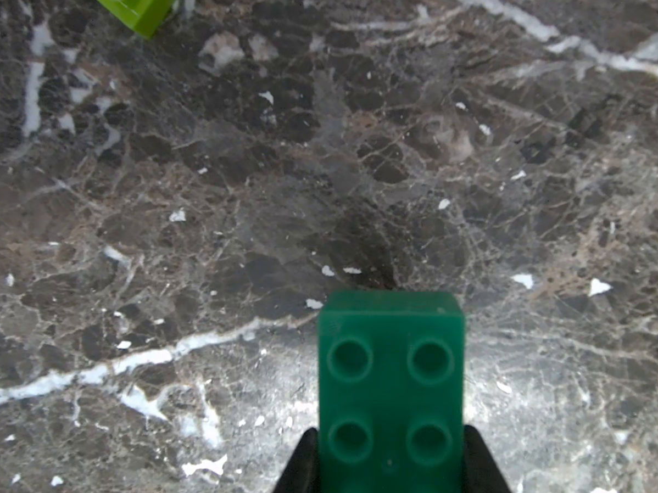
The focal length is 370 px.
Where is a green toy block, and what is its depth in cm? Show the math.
Pixel: (388, 336)
Edges: (319, 432), (462, 432)
Size in pixels = 462 - 319 = 143 px
Physical size ≈ 3.0 cm
Distance = focal length · physical size / size in pixels = 370 · 3.0 / 143 = 7.8 cm
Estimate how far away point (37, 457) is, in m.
0.149
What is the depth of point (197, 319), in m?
0.144
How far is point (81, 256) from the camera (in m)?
0.142
